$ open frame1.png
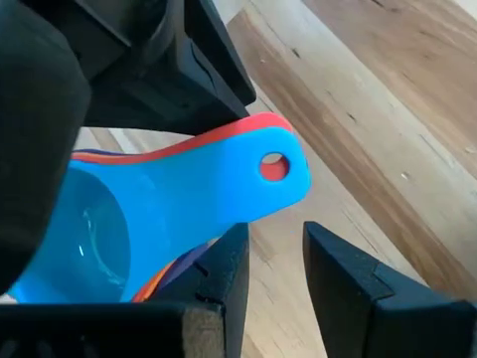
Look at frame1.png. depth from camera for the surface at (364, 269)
~2.8 inches.
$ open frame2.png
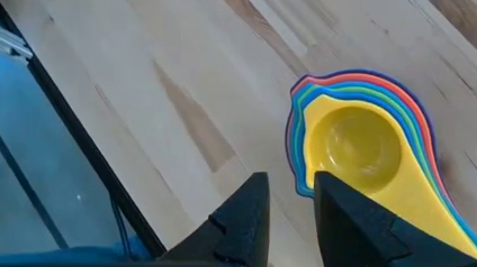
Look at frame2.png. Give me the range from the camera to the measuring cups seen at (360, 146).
~7.7 inches.
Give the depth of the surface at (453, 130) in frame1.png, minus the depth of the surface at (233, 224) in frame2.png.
2.7 inches.
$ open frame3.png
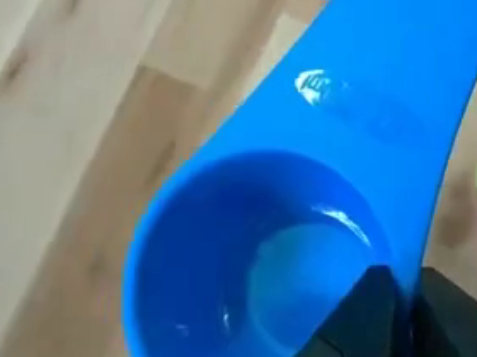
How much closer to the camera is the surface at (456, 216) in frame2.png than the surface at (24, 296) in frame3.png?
1.7 inches.
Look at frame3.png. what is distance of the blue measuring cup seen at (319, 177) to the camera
~4.5 inches.
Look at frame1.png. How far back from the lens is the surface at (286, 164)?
~4.6 inches.
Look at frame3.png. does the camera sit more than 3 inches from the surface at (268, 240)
Yes.
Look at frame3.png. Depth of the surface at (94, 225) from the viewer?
~9.0 inches.
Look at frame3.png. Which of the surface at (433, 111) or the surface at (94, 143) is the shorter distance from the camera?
The surface at (433, 111).
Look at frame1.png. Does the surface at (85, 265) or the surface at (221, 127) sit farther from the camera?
The surface at (85, 265).
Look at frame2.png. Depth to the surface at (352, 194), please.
~3.4 inches.
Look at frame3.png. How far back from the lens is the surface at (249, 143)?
~4.5 inches.
